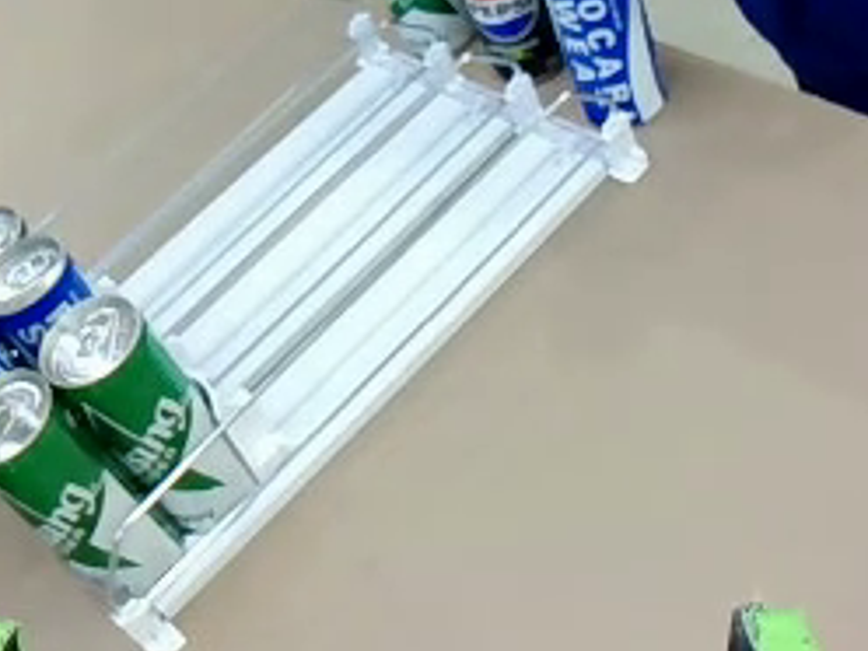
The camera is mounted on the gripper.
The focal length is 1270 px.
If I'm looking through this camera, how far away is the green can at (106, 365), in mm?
540 mm
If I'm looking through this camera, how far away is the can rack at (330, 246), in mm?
743 mm
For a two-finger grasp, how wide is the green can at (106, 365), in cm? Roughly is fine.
5 cm
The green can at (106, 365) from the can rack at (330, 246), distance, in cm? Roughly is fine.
23 cm
